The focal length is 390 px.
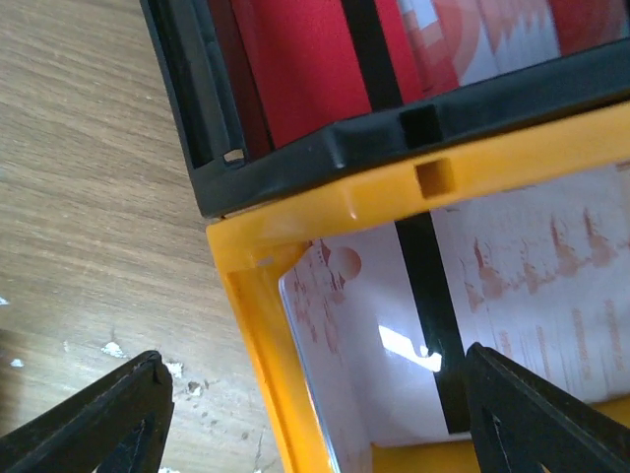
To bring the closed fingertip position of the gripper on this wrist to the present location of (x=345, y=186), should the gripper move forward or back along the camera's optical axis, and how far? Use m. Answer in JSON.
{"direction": "back", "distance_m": 0.023}

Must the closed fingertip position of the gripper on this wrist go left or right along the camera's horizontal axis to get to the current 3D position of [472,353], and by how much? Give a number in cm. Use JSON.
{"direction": "right", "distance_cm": 3.6}

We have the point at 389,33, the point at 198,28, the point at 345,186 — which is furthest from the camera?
the point at 389,33

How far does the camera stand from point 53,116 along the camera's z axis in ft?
0.471

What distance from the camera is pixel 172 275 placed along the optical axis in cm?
15.0

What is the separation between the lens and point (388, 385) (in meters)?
0.144

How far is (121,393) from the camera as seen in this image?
0.233ft

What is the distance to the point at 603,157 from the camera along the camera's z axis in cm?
7.2

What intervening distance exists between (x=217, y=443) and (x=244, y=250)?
0.331ft

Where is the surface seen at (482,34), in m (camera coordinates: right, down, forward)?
(0.058, -0.071, 0.133)

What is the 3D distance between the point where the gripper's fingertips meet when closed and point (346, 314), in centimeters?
4.8

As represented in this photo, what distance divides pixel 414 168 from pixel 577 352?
119mm

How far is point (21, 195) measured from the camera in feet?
0.479

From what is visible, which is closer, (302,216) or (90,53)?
(302,216)

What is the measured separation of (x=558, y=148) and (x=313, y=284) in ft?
0.258

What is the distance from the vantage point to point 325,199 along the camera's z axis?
0.250 feet

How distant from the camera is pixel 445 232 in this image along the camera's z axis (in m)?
0.137

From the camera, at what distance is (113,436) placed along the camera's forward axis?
0.068 meters

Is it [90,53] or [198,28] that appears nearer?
[198,28]

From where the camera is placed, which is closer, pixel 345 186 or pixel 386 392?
pixel 345 186

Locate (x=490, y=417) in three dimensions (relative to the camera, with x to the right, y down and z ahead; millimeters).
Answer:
(37, 38, 80)

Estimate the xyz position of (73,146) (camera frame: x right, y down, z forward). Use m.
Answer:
(-0.092, -0.035, 0.145)

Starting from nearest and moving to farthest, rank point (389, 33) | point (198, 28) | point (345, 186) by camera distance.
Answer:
1. point (345, 186)
2. point (198, 28)
3. point (389, 33)

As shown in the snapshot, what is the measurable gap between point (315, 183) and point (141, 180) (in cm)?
9.6

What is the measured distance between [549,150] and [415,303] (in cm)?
7.9

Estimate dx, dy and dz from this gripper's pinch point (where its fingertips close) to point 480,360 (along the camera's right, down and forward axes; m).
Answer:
(0.036, -0.006, -0.011)

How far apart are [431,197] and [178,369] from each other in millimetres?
127
